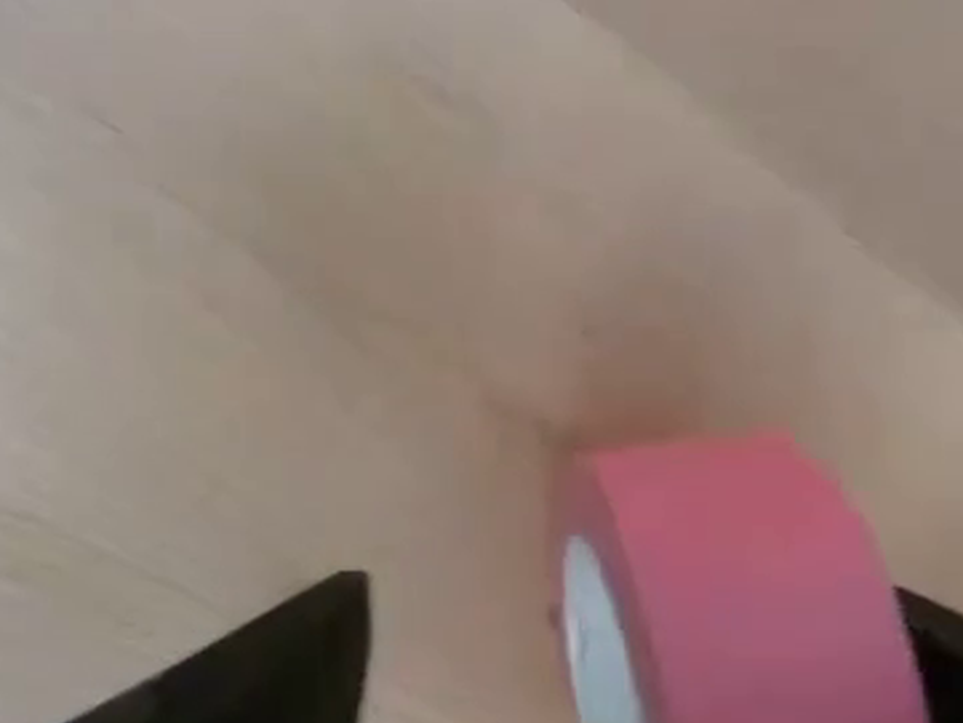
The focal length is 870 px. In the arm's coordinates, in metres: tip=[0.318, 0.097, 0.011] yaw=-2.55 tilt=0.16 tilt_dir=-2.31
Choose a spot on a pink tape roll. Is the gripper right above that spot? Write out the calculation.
Pink tape roll: pixel (756, 686)
Spot straight below the gripper: (618, 616)
Gap right in the image ≈ 0.002 m
Gap up in the image ≈ 0.012 m, ignoring height (the point only appears below the landing spot because of the viewpoint)
Image right, in the arm's axes = (cos(yaw), sin(yaw)) = (cos(-2.55), sin(-2.55)) = (-0.830, -0.558)
Image up, in the arm's axes = (-sin(yaw), cos(yaw)) = (0.558, -0.830)
Move = gap right × image right + gap up × image up = 0.002 × (-0.830, -0.558) + 0.012 × (0.558, -0.830) = (0.005, -0.011) m
Goal = tip + move = (0.318, 0.097) + (0.005, -0.011) = (0.323, 0.086) m
Length of the move = √(0.005² + (-0.011)²) = 0.012 m
Lined up (within 0.02 m)? 0.012 < 0.02, so yes
